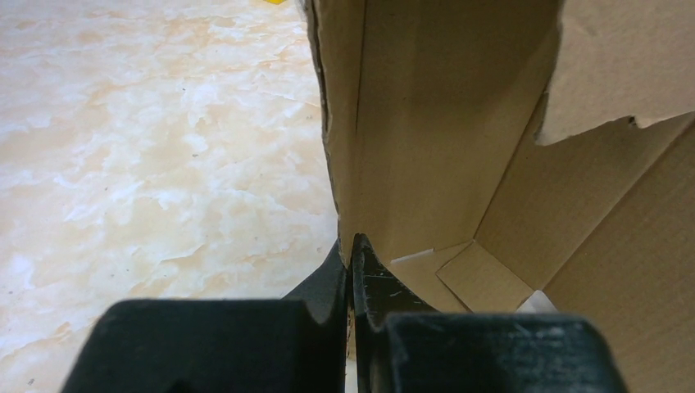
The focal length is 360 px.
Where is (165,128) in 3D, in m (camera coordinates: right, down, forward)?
(-0.156, -0.056, 0.292)

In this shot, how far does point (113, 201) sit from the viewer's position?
0.24 meters

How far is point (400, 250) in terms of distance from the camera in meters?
0.22

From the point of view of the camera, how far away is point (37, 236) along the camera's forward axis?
0.726 feet

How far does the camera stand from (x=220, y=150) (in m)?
0.28

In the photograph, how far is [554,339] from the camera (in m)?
0.03

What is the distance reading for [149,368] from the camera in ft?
0.10

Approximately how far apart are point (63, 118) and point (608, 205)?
39.0cm

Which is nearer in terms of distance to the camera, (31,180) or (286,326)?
(286,326)

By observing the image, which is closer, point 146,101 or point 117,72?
point 146,101

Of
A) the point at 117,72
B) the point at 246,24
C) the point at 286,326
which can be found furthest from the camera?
the point at 246,24

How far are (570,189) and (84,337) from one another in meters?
0.27

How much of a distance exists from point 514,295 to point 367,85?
0.539 feet

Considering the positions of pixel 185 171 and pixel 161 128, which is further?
pixel 161 128

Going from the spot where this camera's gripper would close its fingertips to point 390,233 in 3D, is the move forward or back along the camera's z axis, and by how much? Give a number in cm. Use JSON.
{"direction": "forward", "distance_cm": 5.2}

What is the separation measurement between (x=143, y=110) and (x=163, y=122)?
0.088 ft

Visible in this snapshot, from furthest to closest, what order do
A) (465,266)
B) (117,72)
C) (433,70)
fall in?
(117,72), (465,266), (433,70)

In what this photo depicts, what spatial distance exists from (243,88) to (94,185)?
5.92 inches

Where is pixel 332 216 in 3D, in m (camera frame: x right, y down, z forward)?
(-0.015, 0.014, 0.251)

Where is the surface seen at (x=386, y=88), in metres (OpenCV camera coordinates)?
(0.013, -0.041, 0.135)

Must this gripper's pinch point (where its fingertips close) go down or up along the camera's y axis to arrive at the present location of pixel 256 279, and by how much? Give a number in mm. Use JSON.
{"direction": "down", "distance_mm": 31}

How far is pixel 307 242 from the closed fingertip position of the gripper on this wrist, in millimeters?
92

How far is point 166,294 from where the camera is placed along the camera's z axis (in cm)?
20.5

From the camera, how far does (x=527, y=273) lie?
0.22 m

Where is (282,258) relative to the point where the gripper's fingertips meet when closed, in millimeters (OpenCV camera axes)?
(-45, 20, 77)

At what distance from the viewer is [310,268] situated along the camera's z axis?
0.734ft

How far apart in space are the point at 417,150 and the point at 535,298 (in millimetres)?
129
